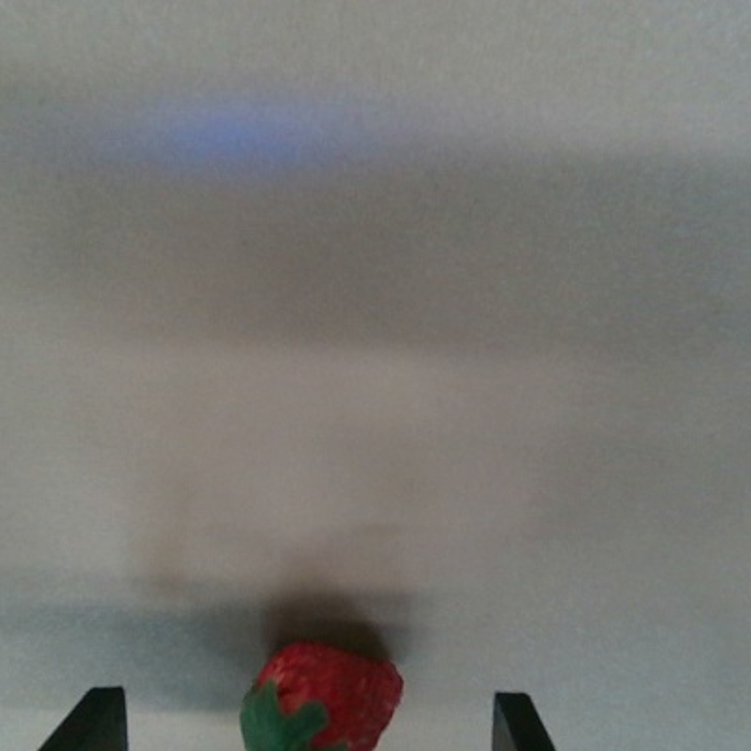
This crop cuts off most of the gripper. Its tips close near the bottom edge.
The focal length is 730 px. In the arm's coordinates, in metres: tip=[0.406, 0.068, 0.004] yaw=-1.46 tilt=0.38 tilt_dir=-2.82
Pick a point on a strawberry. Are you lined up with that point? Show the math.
Strawberry: at (318, 708)
Where the gripper would land: (315, 714)
Offset right in the picture ≈ 0.001 m
Offset up in the picture ≈ 0.010 m
Picture right, in the arm's axes = (cos(yaw), sin(yaw)) = (cos(-1.46), sin(-1.46)) = (0.111, -0.994)
Picture up, in the arm's axes = (-sin(yaw), cos(yaw)) = (0.994, 0.111)
Move = offset right × picture right + offset up × picture up = 0.001 × (0.111, -0.994) + 0.010 × (0.994, 0.111) = (0.010, 0.000) m
New position = tip + move = (0.406, 0.068) + (0.010, 0.000) = (0.416, 0.068) m
Distance to move = √(0.010² + 0.000²) = 0.010 m
Lined up (within 0.02 m)? 0.010 < 0.02, so yes
